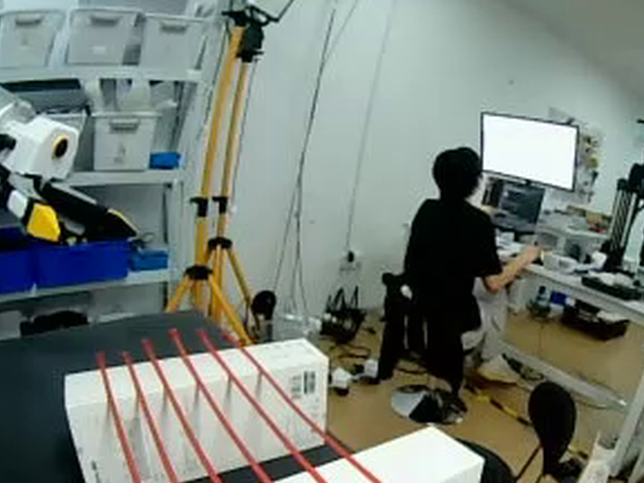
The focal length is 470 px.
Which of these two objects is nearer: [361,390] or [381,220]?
[361,390]

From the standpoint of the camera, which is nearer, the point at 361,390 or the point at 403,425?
the point at 403,425

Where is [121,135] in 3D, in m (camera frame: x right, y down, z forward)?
(-0.859, -0.466, 1.826)

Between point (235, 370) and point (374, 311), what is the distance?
2905 mm

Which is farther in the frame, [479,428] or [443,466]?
[479,428]

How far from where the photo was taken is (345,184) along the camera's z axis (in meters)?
3.04

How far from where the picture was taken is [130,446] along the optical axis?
15.44 inches

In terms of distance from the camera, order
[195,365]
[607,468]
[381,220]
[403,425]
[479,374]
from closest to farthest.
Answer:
[195,365]
[607,468]
[403,425]
[479,374]
[381,220]

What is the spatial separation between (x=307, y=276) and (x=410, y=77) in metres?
1.50

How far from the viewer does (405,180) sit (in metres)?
3.30

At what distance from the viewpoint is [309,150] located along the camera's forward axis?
2834 millimetres

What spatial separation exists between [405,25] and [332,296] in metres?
1.90

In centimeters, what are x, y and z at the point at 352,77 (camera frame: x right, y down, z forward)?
(13.1, -103.6, 287.0)

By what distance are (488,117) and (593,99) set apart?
9.253ft

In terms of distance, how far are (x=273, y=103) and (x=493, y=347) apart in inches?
70.39

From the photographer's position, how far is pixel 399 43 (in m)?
2.98

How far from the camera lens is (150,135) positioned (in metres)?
1.89

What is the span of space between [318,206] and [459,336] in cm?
146.3

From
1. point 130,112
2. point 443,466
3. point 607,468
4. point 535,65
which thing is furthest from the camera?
point 535,65

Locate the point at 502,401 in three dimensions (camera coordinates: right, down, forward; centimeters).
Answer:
(89.3, 80.2, 214.7)

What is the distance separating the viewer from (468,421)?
1.95 m

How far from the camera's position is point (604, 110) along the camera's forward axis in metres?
4.56

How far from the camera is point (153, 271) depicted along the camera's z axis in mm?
2011
